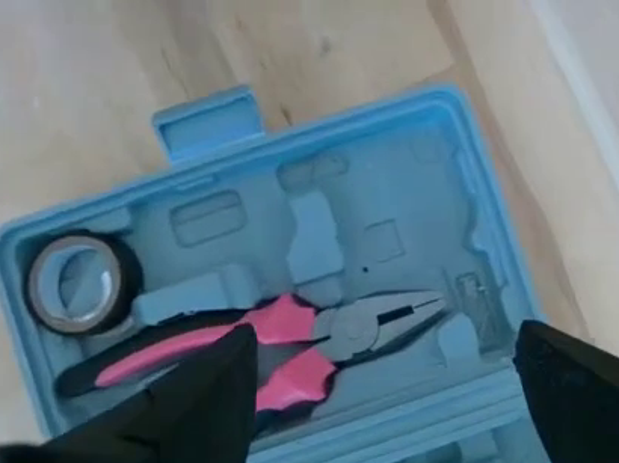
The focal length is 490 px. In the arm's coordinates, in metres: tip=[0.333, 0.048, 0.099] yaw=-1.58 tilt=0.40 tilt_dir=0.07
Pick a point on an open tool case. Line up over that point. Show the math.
Open tool case: at (402, 178)
Where the gripper would land: (384, 326)
Offset right in the image ≈ 0.007 m
Offset up in the image ≈ 0.063 m
Image right, in the arm's axes = (cos(yaw), sin(yaw)) = (cos(-1.58), sin(-1.58)) = (-0.009, -1.000)
Image up, in the arm's axes = (-sin(yaw), cos(yaw)) = (1.000, -0.009)
Move = offset right × image right + offset up × image up = 0.007 × (-0.009, -1.000) + 0.063 × (1.000, -0.009) = (0.063, -0.008) m
New position = tip + move = (0.333, 0.048) + (0.063, -0.008) = (0.396, 0.040) m
Distance to move = √(0.063² + (-0.008)²) = 0.064 m
Lined up before the move (within 0.02 m)? 0.064 ≥ 0.02, so no
